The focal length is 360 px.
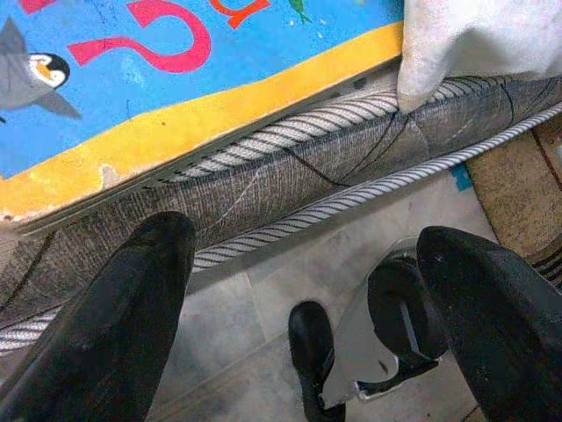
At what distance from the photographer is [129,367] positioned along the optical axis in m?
0.06

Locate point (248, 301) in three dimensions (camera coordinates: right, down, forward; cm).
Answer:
(-6.2, 15.2, 60.2)

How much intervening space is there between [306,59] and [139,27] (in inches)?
2.16

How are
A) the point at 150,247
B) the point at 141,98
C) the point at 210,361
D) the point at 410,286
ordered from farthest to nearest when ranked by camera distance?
1. the point at 210,361
2. the point at 410,286
3. the point at 141,98
4. the point at 150,247

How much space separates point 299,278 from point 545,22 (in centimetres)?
54.3

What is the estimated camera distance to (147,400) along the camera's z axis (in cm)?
7.1

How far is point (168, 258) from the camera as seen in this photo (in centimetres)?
8.0

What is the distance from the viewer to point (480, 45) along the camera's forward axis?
12.3cm

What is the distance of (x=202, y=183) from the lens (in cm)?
12.7

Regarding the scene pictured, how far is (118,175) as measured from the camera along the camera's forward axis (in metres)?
0.10

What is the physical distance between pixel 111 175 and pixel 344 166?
0.10 meters

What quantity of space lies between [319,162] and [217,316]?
0.49m

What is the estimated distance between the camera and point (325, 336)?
0.63 m

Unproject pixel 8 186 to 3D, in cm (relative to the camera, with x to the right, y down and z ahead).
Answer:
(-6.7, -0.6, 8.6)

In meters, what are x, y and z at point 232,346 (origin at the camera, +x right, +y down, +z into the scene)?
(-0.086, 0.223, 0.585)

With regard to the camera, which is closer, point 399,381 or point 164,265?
point 164,265

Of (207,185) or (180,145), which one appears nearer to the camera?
(180,145)

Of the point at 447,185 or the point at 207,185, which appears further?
the point at 447,185

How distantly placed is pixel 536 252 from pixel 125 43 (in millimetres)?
857

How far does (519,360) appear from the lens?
0.06 m

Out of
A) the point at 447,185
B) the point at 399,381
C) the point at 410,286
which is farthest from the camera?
the point at 447,185

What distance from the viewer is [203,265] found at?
171 millimetres

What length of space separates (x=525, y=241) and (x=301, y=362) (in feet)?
1.69
